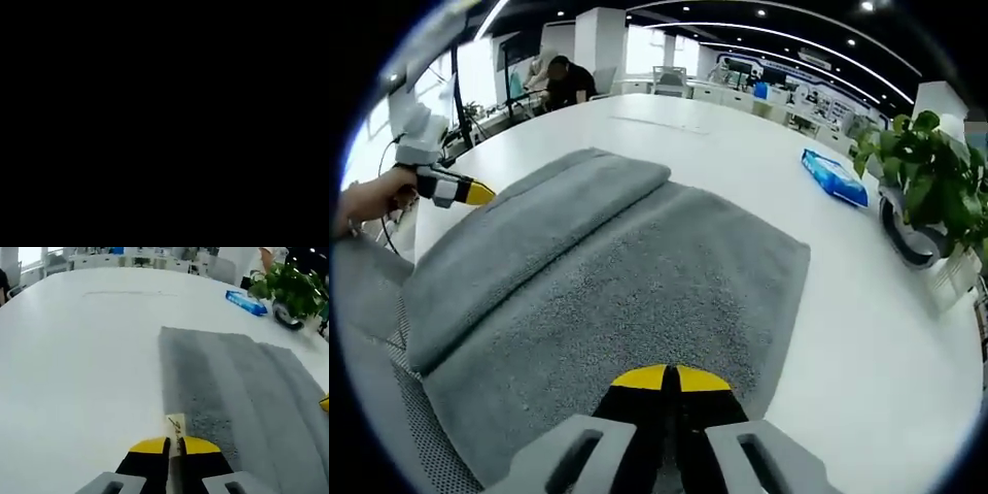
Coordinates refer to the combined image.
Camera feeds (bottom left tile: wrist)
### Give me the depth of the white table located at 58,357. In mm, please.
168

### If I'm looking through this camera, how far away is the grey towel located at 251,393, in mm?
166

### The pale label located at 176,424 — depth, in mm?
130

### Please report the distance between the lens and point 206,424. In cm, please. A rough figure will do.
13

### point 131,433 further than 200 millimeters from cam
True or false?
False.

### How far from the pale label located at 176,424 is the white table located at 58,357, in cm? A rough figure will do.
17

